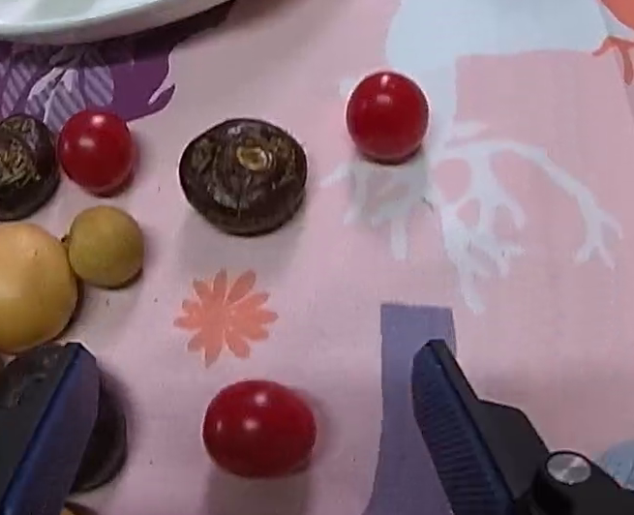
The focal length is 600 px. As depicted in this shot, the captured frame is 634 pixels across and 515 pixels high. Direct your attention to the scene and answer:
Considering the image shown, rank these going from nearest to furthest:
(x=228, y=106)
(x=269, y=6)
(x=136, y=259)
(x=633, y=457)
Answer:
(x=633, y=457) < (x=136, y=259) < (x=228, y=106) < (x=269, y=6)

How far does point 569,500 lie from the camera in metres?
0.07

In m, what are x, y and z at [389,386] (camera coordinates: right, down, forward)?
(0.023, 0.040, 0.180)

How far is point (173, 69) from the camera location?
248mm

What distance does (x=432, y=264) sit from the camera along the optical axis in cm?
19.7

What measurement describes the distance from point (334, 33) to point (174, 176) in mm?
97

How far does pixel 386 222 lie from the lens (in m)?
0.21

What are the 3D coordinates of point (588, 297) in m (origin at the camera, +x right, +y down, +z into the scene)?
(0.091, 0.015, 0.185)

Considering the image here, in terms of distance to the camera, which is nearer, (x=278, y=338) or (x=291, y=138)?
(x=278, y=338)

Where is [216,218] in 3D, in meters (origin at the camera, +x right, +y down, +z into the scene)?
(-0.034, -0.013, 0.199)

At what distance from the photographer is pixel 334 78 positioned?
240 millimetres

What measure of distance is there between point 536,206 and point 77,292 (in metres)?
0.16

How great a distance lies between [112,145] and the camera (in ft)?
0.68

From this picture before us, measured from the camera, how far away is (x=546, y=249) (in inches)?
7.66

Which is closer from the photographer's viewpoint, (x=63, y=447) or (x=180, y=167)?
(x=63, y=447)

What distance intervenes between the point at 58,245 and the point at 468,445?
15.2 centimetres

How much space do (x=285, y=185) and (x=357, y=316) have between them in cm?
5.0

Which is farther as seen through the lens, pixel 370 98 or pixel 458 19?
pixel 458 19

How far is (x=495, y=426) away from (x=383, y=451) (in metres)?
0.08

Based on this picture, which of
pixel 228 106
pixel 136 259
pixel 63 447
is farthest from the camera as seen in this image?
pixel 228 106

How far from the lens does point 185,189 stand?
0.667 feet

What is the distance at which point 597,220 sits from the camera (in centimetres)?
19.6

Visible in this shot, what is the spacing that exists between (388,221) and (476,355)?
5.6cm
